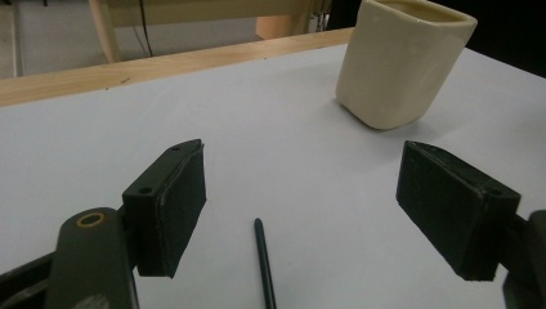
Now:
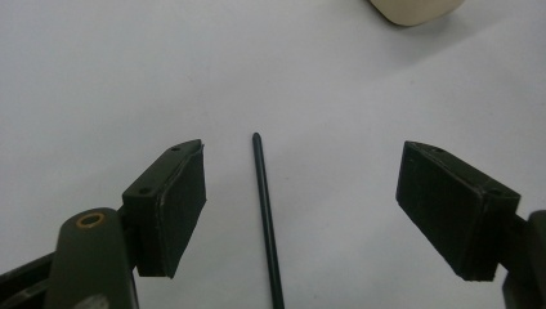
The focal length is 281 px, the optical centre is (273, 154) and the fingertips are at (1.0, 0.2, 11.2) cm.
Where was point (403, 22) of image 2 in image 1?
[380, 126]
